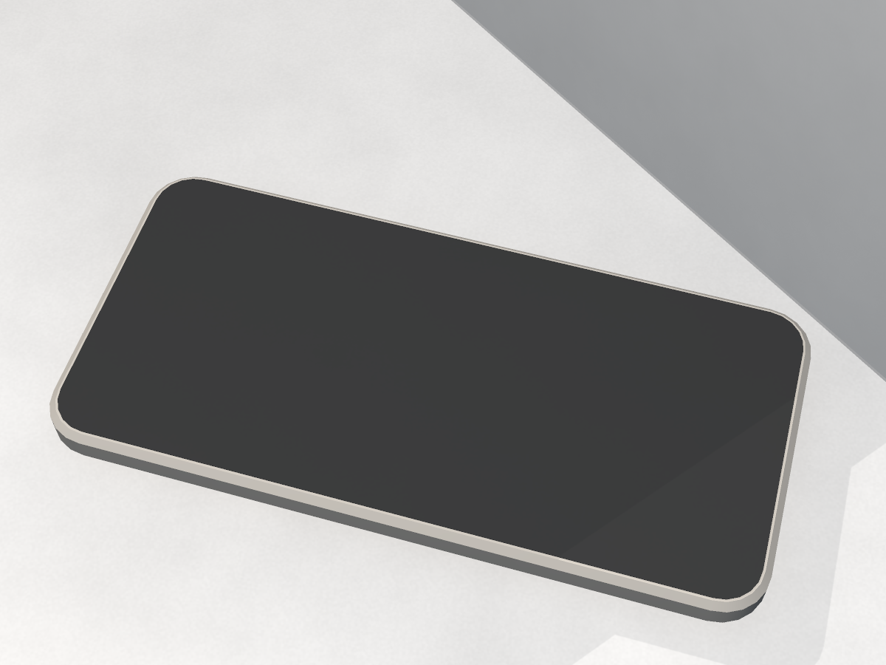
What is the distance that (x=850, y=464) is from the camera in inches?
12.33

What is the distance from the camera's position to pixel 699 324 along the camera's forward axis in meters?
0.323

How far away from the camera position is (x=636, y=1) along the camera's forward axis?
0.774 m

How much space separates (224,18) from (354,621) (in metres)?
0.170

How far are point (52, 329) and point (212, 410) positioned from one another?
0.047 meters

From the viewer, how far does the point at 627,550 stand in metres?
0.293

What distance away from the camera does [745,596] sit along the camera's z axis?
11.32 inches

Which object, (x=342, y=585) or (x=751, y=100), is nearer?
(x=342, y=585)

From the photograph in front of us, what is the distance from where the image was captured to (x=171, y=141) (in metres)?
0.361

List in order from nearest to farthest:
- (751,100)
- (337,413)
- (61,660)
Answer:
(61,660)
(337,413)
(751,100)

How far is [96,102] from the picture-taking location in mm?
368

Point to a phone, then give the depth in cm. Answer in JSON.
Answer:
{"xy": [447, 394], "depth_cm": 31.2}

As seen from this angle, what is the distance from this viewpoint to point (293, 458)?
0.304 meters

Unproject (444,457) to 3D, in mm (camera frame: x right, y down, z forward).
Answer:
(0, 26, 304)

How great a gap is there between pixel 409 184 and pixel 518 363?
0.061 metres

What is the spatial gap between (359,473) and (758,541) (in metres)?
0.080

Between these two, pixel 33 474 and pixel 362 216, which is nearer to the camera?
pixel 33 474

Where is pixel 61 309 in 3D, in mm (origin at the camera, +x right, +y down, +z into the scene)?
(-85, -5, 334)
